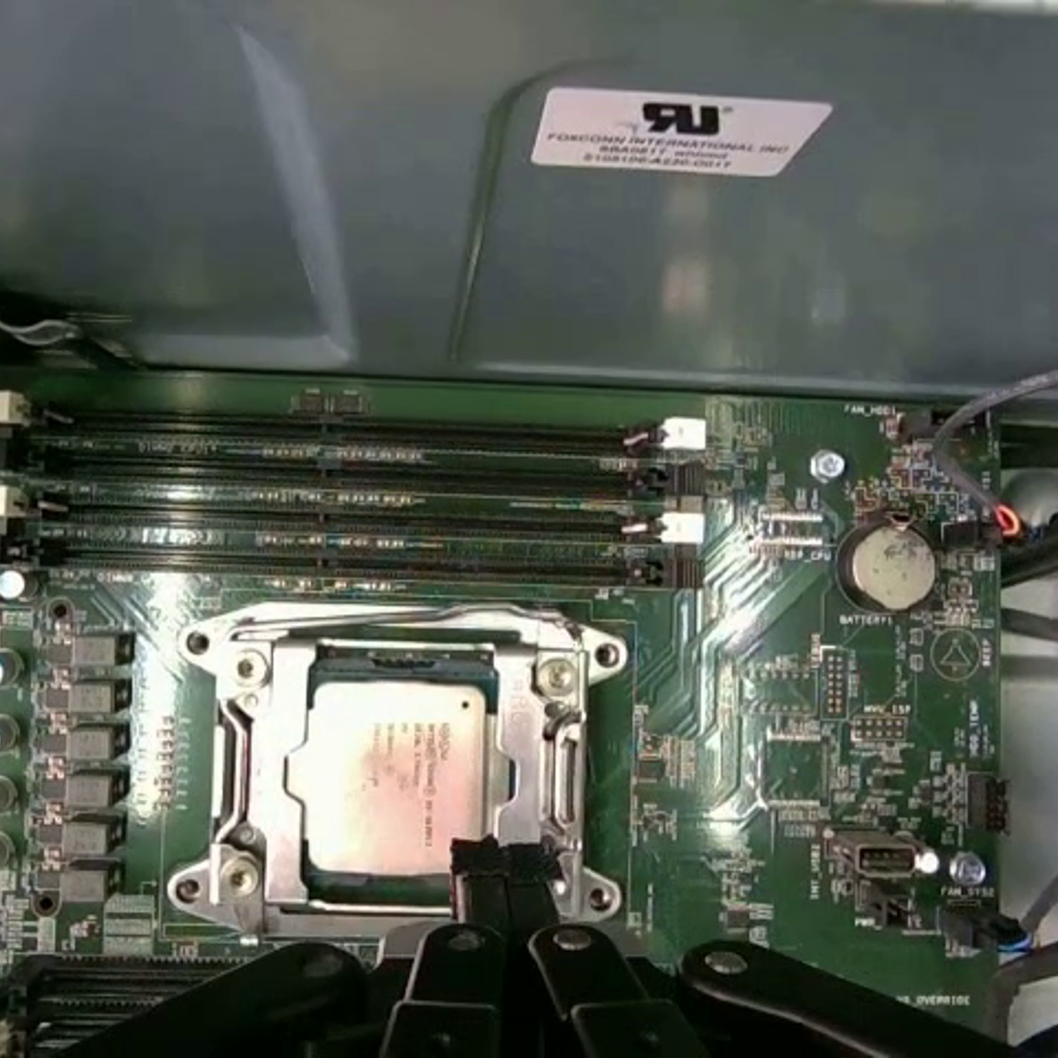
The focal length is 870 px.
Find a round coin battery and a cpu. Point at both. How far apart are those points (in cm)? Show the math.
Round coin battery: at (891, 567), depth: about 20.2 cm
Cpu: at (402, 779), depth: about 19.3 cm
Gap across the image: about 12.3 cm
Depth gap = 20.2 - 19.3 = 0.9 cm
Total distance = sqrt(gap across the image^2 + depth gap^2) = sqrt(12.3^2 + 0.9^2) = 12.3 cm
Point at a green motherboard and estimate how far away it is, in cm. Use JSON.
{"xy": [805, 730], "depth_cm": 20.5}
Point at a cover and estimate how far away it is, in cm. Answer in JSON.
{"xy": [406, 644], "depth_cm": 19.6}
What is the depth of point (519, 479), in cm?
20.2
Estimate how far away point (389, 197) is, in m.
0.115
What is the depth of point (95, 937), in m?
0.196
